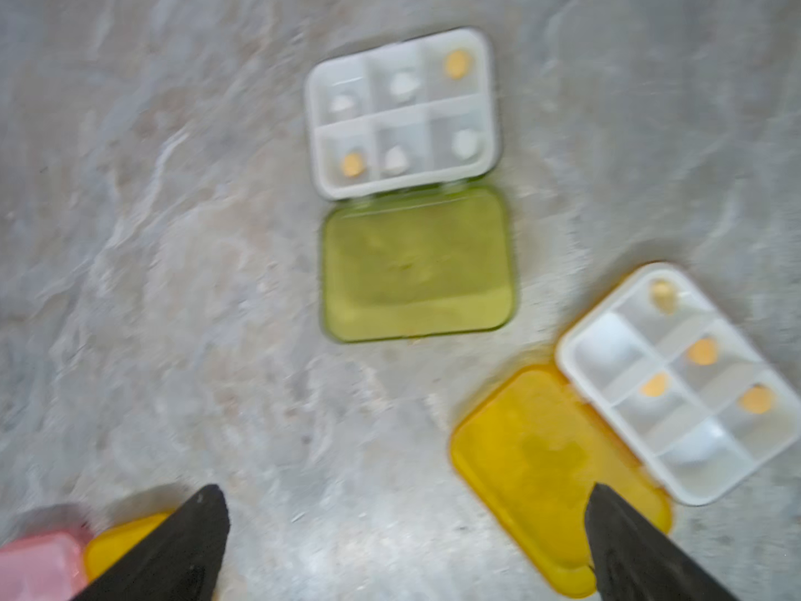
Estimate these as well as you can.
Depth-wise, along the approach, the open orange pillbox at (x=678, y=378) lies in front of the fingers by 8.4 centimeters.
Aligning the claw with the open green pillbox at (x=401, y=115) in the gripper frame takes 0.1 centimeters to the left and 7.6 centimeters up.
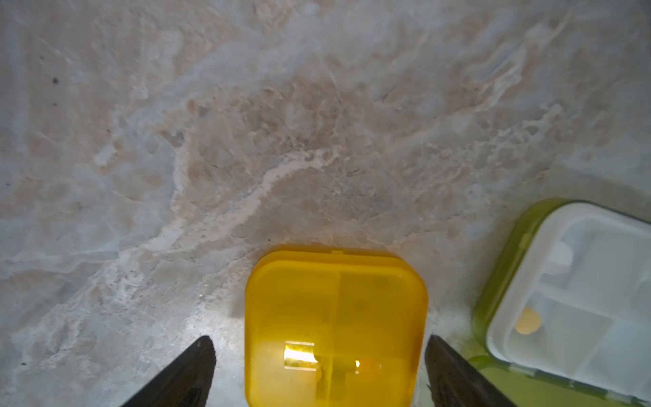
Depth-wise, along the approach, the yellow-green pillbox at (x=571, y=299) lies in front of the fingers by 0.9 centimeters.
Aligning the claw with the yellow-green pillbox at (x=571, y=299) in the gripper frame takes 10.6 centimeters to the right and 1.6 centimeters up.
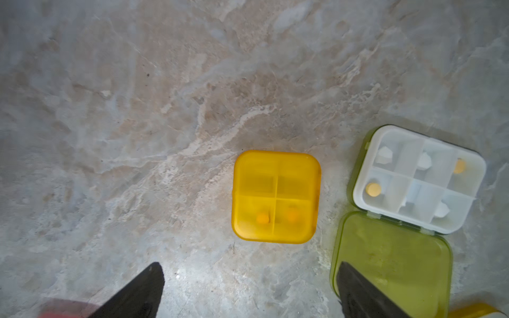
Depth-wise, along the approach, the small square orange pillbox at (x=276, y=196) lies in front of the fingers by 6.3 centimeters.
